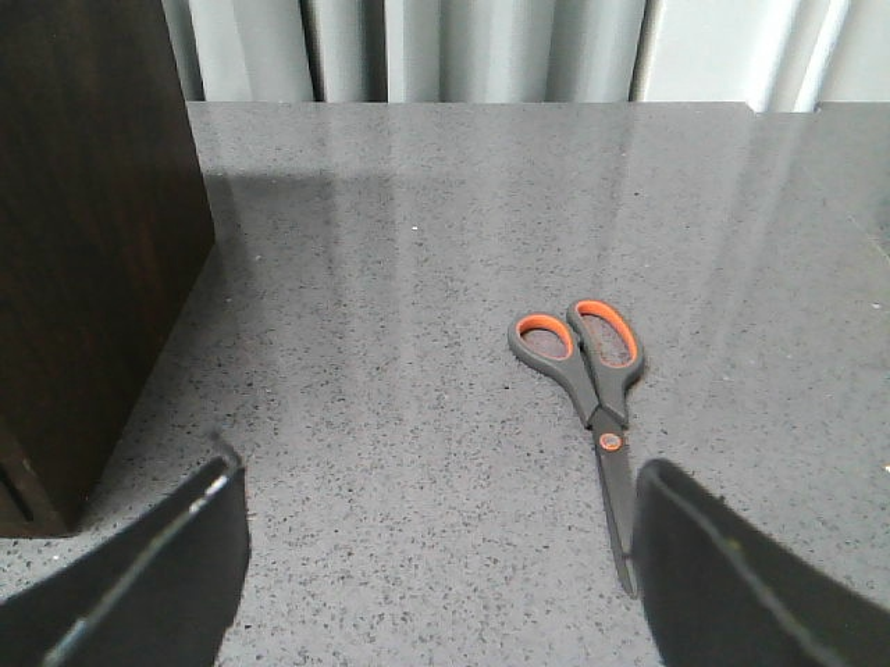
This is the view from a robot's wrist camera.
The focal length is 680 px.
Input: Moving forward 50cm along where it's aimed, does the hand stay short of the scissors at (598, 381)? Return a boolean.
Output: False
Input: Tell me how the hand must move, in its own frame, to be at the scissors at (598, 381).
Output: In the end effector's own frame, reaching the scissors at (598, 381) takes a move of 8.7cm right, 9.7cm down and 24.7cm forward.
